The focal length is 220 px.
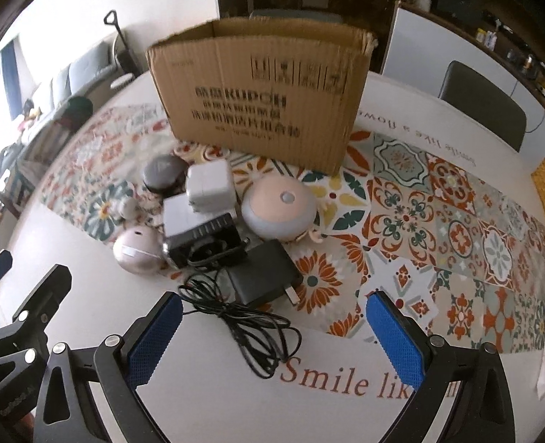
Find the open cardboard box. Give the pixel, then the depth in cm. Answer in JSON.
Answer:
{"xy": [264, 101], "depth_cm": 18.4}

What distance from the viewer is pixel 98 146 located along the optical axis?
0.32 metres

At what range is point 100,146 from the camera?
31.9cm

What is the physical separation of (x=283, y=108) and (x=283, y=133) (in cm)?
3.3

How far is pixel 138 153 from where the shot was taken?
11.58 inches

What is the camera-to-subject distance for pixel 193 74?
0.17m

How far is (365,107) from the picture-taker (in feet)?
1.12

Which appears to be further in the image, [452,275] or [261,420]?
[452,275]

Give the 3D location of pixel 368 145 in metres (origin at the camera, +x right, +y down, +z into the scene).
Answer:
(0.138, -0.111, 0.286)

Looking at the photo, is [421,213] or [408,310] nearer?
[408,310]

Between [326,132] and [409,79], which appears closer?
[326,132]

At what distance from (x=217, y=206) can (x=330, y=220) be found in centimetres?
11.5

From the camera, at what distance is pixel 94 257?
0.685 feet

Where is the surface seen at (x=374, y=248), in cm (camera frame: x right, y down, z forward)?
(10.4, 2.6, 20.9)

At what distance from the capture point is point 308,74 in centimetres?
14.7

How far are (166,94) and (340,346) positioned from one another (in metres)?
0.32

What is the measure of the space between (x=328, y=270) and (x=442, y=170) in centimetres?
25.8

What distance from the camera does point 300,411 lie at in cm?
13.6

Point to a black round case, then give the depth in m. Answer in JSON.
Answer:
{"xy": [163, 171], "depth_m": 0.232}
